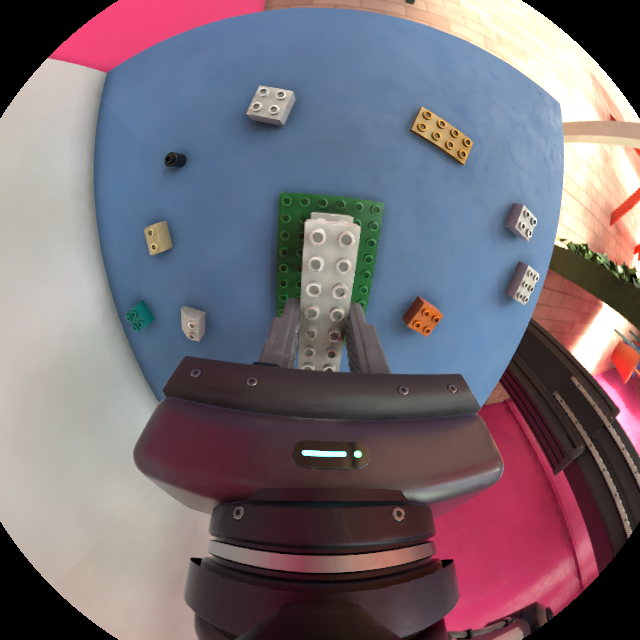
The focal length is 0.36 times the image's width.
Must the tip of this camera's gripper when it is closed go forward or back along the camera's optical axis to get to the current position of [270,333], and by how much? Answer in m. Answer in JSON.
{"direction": "back", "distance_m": 0.046}

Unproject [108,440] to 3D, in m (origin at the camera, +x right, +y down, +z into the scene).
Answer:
(-0.319, 0.182, 0.202)

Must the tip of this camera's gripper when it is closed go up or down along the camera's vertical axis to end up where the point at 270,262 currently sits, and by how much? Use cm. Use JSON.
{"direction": "up", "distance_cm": 5.2}

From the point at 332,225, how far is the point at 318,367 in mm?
103

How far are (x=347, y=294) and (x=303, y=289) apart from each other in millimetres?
28

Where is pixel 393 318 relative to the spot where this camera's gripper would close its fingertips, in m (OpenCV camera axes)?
(0.081, 0.004, 0.087)

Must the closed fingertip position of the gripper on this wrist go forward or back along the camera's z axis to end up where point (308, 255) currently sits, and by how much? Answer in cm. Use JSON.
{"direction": "back", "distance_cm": 3.5}

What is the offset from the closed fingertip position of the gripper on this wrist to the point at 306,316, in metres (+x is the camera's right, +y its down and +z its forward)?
(-0.011, 0.003, -0.019)

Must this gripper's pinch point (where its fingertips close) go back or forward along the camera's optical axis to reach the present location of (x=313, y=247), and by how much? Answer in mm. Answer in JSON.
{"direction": "back", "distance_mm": 37}

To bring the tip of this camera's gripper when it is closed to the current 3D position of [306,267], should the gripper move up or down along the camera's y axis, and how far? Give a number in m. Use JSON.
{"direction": "up", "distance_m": 0.026}

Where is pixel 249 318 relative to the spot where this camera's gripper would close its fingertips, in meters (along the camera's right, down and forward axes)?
(-0.083, 0.004, 0.089)

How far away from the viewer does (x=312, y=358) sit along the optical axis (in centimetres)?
16.7

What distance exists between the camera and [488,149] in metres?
0.146

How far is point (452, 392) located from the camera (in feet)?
0.230

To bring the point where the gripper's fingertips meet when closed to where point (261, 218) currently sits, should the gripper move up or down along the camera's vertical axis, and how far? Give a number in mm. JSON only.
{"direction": "up", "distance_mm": 91}

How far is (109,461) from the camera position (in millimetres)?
190

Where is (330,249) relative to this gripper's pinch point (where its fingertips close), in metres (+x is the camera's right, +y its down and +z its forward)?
(0.004, -0.035, -0.036)

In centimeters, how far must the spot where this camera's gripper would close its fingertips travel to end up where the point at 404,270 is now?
11.3

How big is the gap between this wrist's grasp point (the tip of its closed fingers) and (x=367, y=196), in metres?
0.119

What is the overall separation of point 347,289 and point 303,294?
0.028 metres
